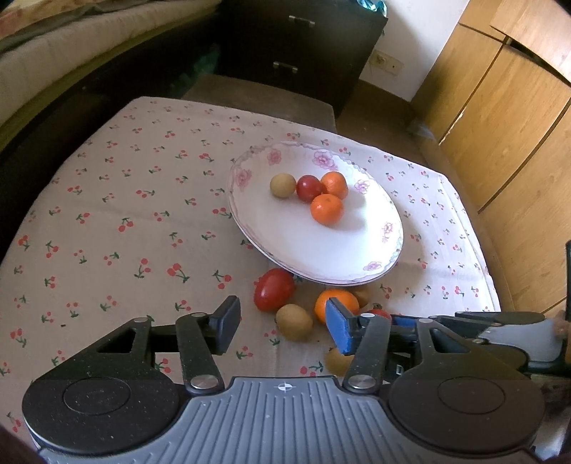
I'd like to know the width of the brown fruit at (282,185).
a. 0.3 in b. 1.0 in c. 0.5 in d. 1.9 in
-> b
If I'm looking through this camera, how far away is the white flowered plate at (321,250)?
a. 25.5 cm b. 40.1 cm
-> a
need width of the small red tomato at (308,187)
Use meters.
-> 0.028 m
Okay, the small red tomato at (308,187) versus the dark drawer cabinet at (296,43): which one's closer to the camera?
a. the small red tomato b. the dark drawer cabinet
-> a
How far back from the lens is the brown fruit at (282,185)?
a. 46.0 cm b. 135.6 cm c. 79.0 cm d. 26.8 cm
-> d
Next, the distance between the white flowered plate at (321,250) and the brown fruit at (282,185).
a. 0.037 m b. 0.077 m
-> b
